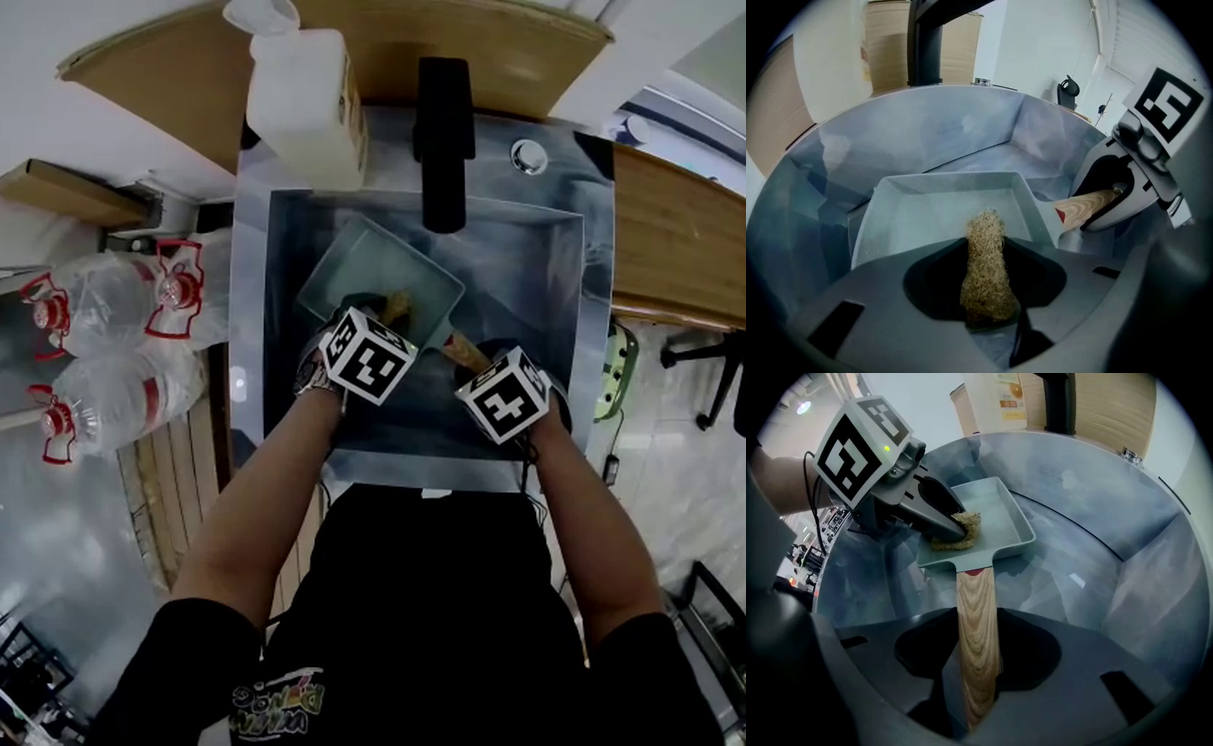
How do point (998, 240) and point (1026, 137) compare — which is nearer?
point (998, 240)

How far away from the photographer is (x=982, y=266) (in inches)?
3.11

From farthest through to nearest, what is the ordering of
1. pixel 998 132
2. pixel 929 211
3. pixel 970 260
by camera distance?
pixel 998 132
pixel 929 211
pixel 970 260

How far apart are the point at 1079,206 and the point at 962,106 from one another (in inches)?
8.33

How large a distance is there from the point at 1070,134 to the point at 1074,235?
0.622ft

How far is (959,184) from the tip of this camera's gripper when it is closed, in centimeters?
8.2

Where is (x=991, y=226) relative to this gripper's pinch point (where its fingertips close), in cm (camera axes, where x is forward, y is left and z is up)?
(-1.3, -0.1, 1.6)

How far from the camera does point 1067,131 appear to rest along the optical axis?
6.99 inches

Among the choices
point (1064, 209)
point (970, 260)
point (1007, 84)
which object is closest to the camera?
point (970, 260)

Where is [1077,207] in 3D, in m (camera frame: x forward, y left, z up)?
(0.109, -0.118, -0.027)

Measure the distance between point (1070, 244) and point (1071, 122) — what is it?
0.219 m

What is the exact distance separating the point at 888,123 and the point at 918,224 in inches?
5.07

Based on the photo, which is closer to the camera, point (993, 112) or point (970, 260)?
point (970, 260)

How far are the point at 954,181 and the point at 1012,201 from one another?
0.296ft

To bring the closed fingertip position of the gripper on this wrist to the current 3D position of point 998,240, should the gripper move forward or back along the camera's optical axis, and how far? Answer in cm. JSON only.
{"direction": "back", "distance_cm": 2.1}

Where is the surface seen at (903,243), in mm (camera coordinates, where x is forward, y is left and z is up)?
(106, 92, -69)

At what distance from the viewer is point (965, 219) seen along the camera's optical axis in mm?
138

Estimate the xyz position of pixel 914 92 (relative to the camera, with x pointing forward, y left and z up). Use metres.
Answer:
(0.091, 0.077, 0.107)

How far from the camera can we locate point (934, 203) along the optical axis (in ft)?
0.482

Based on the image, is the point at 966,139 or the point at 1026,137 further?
the point at 1026,137

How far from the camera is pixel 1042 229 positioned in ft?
0.361

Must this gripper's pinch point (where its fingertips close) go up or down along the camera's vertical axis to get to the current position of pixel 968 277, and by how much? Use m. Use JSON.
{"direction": "down", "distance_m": 0.027}

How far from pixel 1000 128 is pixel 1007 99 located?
6.3cm

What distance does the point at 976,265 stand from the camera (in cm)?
8.1

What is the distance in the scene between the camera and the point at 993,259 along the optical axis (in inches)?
3.16

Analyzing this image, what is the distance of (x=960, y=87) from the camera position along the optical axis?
0.120 metres

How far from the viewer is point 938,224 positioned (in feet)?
0.426
